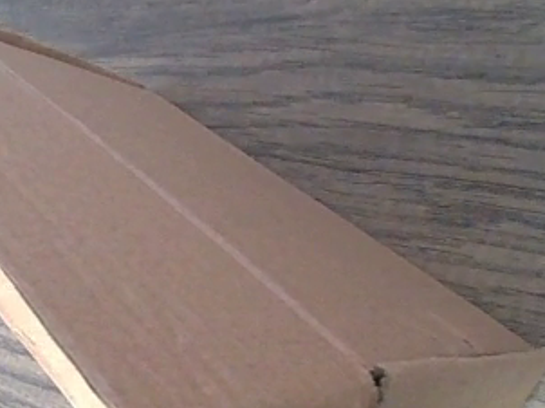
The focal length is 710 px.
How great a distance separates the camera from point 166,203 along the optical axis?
0.474 feet

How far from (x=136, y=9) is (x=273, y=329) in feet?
0.721

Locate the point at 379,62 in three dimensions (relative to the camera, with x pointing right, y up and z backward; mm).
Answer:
(34, 44, -233)

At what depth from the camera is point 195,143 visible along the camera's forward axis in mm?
222

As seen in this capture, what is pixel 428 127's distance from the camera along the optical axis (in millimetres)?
219

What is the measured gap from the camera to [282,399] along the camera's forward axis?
0.093 meters

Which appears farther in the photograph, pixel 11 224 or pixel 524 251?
pixel 524 251

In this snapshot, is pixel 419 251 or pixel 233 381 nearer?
pixel 233 381

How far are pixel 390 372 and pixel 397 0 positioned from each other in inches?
6.02

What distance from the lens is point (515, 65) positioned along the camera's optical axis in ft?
0.687

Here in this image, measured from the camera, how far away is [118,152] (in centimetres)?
16.1

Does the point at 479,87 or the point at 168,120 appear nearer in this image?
the point at 479,87

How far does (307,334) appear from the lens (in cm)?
11.5

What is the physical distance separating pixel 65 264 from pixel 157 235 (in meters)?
0.025

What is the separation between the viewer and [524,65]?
208 mm

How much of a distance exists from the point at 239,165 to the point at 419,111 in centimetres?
5.8

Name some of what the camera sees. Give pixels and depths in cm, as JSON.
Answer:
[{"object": "box", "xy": [193, 306], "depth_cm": 10.9}]

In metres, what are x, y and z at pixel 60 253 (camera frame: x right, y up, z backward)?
(-0.033, -0.008, -0.108)
